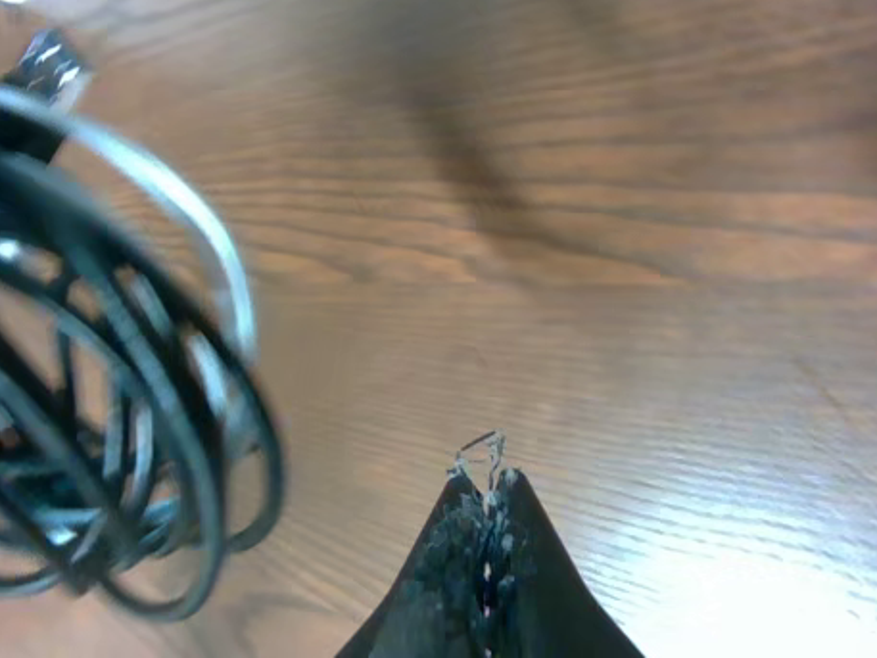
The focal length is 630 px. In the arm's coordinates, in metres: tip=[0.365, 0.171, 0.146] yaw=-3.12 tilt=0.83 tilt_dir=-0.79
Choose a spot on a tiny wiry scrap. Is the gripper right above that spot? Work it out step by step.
Tiny wiry scrap: at (476, 449)
Going straight down, the gripper lands at: (741, 459)
Error right in the image ≈ -0.117 m
Error up in the image ≈ -0.002 m
Image right, in the arm's axes = (cos(yaw), sin(yaw)) = (cos(-3.12), sin(-3.12)) = (-1.000, -0.022)
Image up, in the arm's axes = (-sin(yaw), cos(yaw)) = (0.022, -1.000)
Move = error right * image right + error up * image up = -0.117 * (-1.000, -0.022) + (-0.002) * (0.022, -1.000) = (0.117, 0.005) m
Target = tip + move = (0.365, 0.171) + (0.117, 0.005) = (0.482, 0.176) m
Length of the move = sqrt(0.117^2 + 0.005^2) = 0.117 m
Lined up (within 0.02 m)? 0.117 >= 0.02, so no
